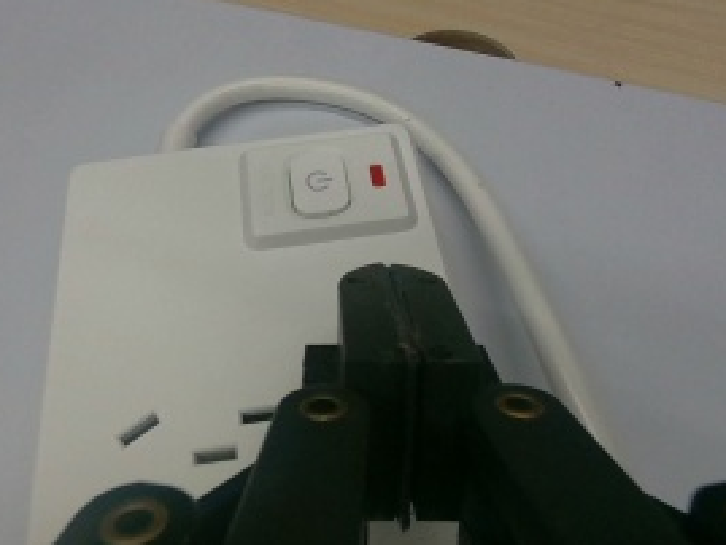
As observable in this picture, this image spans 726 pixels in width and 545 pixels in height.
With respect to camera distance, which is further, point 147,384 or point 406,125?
point 406,125

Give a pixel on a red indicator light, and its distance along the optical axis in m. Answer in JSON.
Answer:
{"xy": [379, 176], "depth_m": 0.137}

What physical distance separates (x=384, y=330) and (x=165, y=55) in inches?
6.28

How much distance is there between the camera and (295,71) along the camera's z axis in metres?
0.194

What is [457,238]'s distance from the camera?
15.8cm

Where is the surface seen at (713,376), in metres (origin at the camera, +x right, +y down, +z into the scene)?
(0.082, 0.024, 0.141)

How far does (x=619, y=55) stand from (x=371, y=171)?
5.72 inches

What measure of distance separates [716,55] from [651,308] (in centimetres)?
13.7

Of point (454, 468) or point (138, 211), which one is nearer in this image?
point (454, 468)

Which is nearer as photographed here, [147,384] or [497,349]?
[147,384]

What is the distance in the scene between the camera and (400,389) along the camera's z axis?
0.075 metres

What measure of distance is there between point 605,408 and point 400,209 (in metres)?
0.066

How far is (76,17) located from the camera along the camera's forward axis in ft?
0.688

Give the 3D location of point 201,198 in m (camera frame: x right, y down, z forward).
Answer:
(-0.038, -0.017, 0.136)

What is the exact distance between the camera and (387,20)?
238mm

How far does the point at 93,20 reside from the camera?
209 millimetres

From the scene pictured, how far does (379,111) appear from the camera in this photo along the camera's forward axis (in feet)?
0.578

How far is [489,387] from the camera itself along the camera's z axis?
0.244 ft
